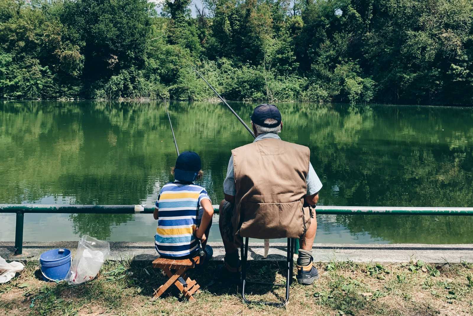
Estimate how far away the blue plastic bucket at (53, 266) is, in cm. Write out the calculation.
Edge pixels: (55, 248), (55, 281)
True size ≈ 22.6 cm
Size in the image = 281 - 248 = 33 px
Focal length ≈ 420 px
Distance = focal length * true size / size in the image = 420 * 22.6 / 33 = 287.6 cm
